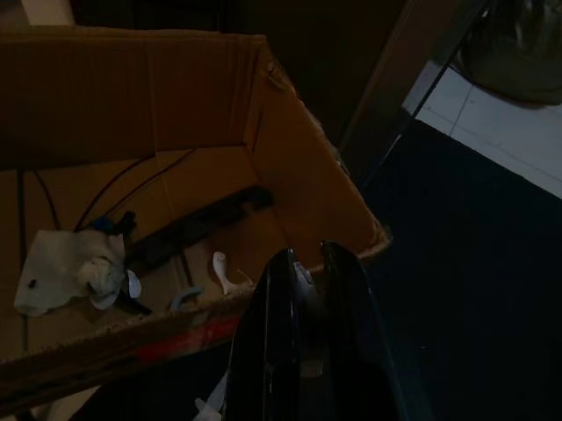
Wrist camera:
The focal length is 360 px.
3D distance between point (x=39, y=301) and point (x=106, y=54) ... 0.257m
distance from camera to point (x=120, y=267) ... 0.384m
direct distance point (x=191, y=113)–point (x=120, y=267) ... 0.208m
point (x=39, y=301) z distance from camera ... 0.351m
